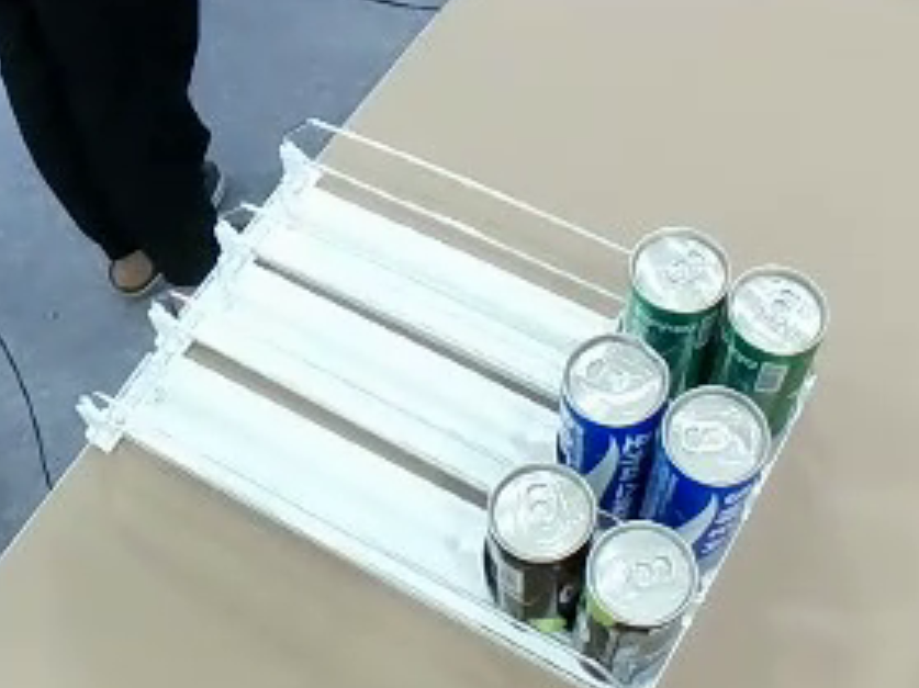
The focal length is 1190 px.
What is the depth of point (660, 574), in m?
0.530
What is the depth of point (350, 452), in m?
0.714
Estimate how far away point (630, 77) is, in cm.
80.1
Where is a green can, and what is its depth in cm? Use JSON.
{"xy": [775, 317], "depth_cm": 55.2}
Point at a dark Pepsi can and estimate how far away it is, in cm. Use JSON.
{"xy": [614, 396], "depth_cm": 55.1}
